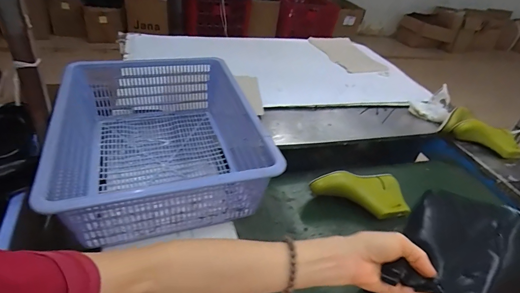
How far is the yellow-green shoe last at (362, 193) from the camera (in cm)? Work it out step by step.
Edges: (311, 191), (404, 197)
Actual size ≈ 21.5 cm
Size in the image = sqrt((404 - 311)^2 + (197 - 191)^2) = 93 px
Focal length ≈ 320 px
Distance = focal length * actual size / size in the image = 320 * 21.5 / 93 = 74.0 cm
